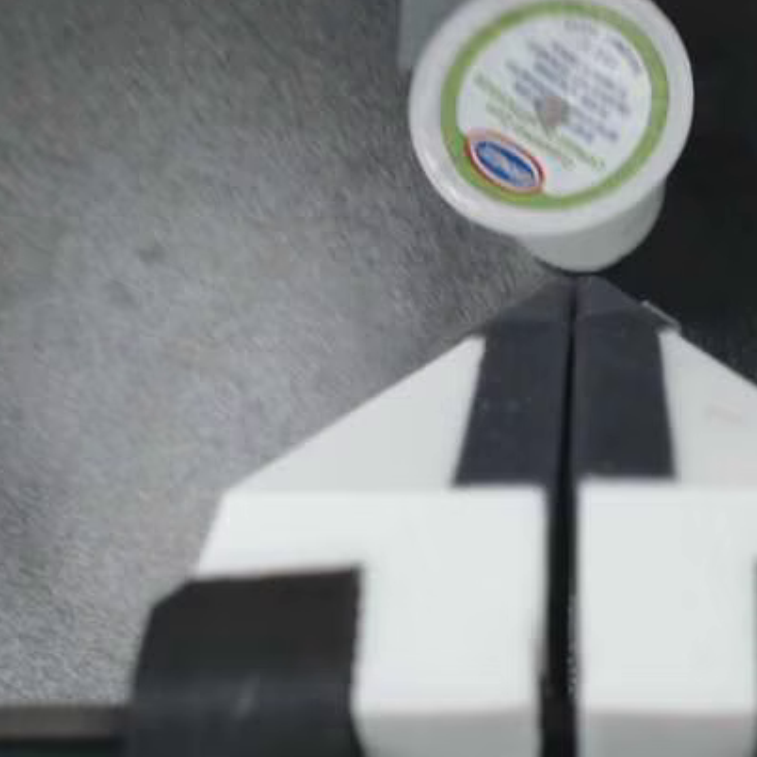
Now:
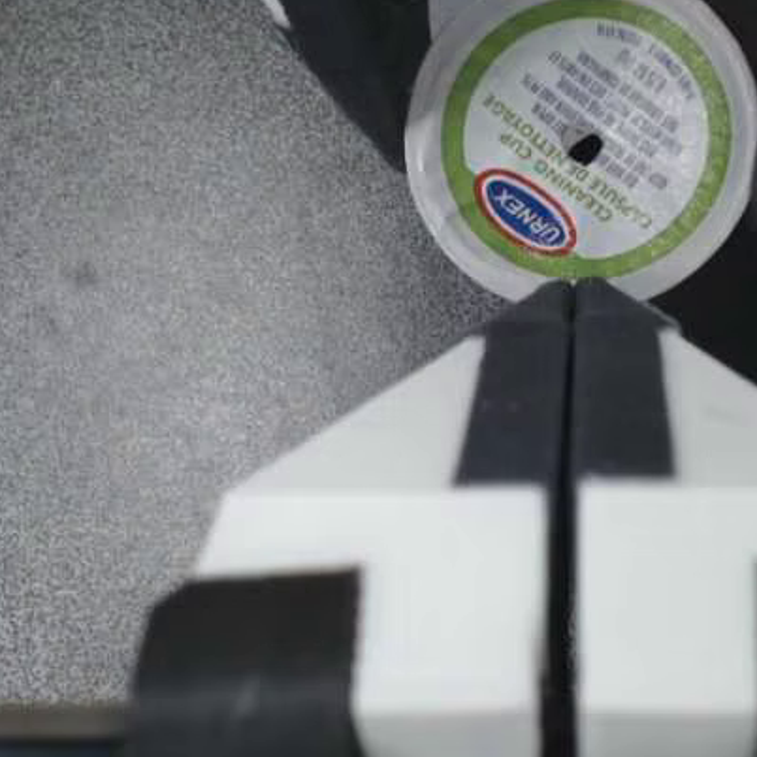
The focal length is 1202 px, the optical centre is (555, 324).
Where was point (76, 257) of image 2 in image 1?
[146, 238]
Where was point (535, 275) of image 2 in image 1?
[532, 215]
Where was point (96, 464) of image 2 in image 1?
[163, 410]
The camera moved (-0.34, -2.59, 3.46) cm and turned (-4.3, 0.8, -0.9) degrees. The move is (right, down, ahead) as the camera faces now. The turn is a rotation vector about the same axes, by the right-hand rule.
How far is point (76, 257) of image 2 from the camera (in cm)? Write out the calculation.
Same point in image 1: (146, 238)
Lens distortion: small
With the camera's turn undone = (146, 238) rotated by (4.3, -0.8, 0.9) degrees = (126, 139)
Parallax in y = 139 - 257 = -118 px
Pixels from centre = 139 - 324 = -185 px
Depth = (focal length × move down - pixels from centre × move ahead) / parallax = (1202 × (-2.59) - (-185) × 3.46) / (-118) = (-3113.18 - (-640.1)) / (-118) = -2473.08 / (-118) = 21.0 cm
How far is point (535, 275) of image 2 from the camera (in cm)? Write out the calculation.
Same point in image 1: (532, 215)
Lens distortion: small
With the camera's turn undone = (532, 215) rotated by (4.3, -0.8, 0.9) degrees = (517, 123)
Parallax in y = 123 - 275 = -152 px
Pixels from centre = 123 - 324 = -201 px
Depth = (focal length × move down - pixels from centre × move ahead) / parallax = (1202 × (-2.59) - (-201) × 3.46) / (-152) = (-3113.18 - (-695.46)) / (-152) = -2417.72 / (-152) = 15.9 cm
